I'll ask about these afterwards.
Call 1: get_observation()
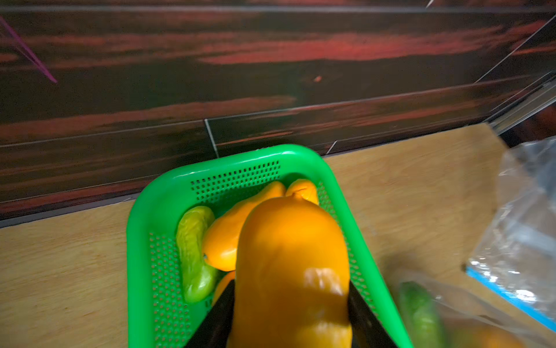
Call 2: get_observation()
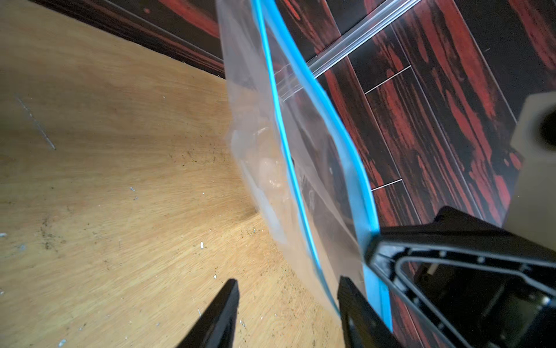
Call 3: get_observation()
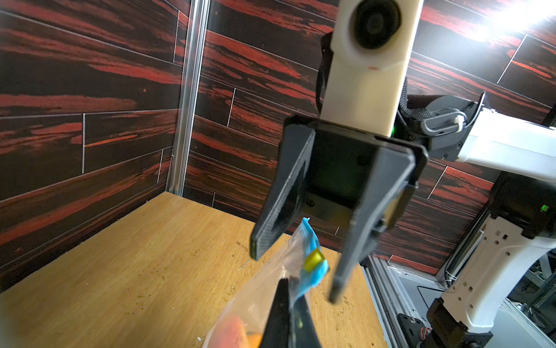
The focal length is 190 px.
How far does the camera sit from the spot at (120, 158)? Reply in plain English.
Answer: The depth at the spot at (120, 158) is 43.2 centimeters.
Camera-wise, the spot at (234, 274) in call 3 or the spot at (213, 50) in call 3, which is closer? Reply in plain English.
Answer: Looking at the spot at (234, 274) in call 3 and the spot at (213, 50) in call 3, what sits nearer the lens is the spot at (234, 274) in call 3.
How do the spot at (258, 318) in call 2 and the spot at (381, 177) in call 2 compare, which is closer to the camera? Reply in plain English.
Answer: Depth-wise, of the spot at (258, 318) in call 2 and the spot at (381, 177) in call 2, the nearer is the spot at (258, 318) in call 2.
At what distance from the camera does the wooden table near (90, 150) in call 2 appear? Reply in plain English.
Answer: The camera's distance to the wooden table near (90, 150) in call 2 comes out to 20.8 centimeters.
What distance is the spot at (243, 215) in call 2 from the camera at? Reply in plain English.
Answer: In camera coordinates, the spot at (243, 215) in call 2 has a depth of 35.8 centimeters.
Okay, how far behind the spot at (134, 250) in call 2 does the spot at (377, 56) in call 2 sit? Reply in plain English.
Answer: The depth of the spot at (377, 56) in call 2 minus the depth of the spot at (134, 250) in call 2 comes out to 26.3 centimeters.
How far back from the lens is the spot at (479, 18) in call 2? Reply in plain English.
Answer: From where the picture was taken, the spot at (479, 18) in call 2 is about 38.9 centimeters away.
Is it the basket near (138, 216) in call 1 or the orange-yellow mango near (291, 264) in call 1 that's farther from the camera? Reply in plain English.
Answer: Out of the basket near (138, 216) in call 1 and the orange-yellow mango near (291, 264) in call 1, the one further from the camera is the basket.
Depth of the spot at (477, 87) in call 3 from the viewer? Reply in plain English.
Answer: Along the camera's viewing axis, the spot at (477, 87) in call 3 is 51.5 centimeters out.
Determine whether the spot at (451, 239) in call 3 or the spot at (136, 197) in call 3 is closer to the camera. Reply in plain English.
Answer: Comparing the spot at (451, 239) in call 3 and the spot at (136, 197) in call 3, the smaller distance from the camera belongs to the spot at (136, 197) in call 3.
